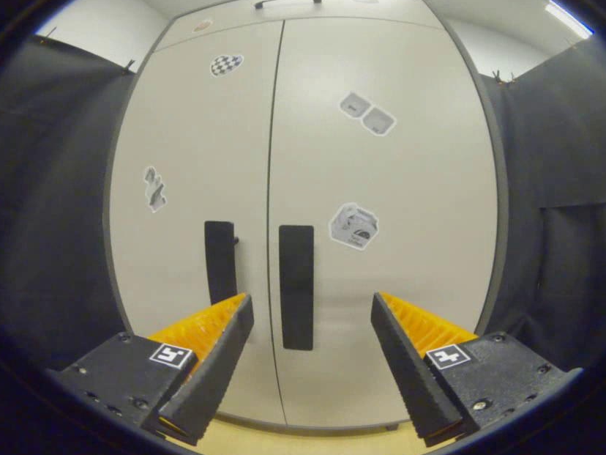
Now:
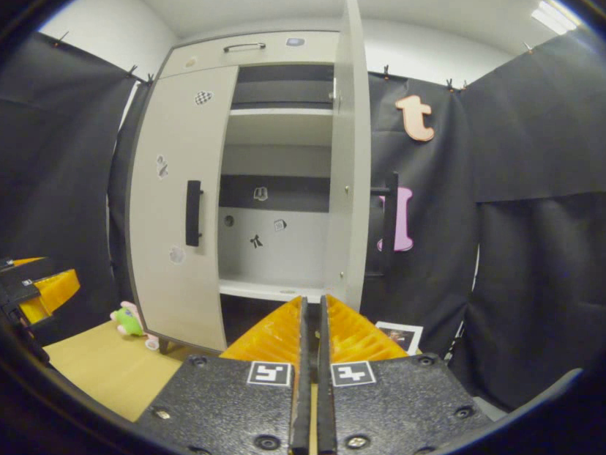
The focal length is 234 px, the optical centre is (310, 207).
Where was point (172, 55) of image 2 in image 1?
[172, 25]
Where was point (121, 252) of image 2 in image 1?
hidden
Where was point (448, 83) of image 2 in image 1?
[495, 75]
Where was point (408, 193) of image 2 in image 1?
hidden
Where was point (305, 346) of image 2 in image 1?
on the gripper
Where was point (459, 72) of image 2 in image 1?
[501, 65]
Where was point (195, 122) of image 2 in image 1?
[214, 103]
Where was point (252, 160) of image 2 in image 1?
hidden
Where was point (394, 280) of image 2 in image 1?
hidden
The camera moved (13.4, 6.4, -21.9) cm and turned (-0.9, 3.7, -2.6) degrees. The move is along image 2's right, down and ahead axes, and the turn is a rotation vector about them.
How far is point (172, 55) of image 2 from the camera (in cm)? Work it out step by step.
Same point in image 1: (172, 25)
Lens distortion: too large to triangulate
Estimated depth: about 46.0 cm
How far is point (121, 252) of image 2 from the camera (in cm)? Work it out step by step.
Same point in image 1: hidden, so can't triangulate
Estimated depth: about 94.4 cm
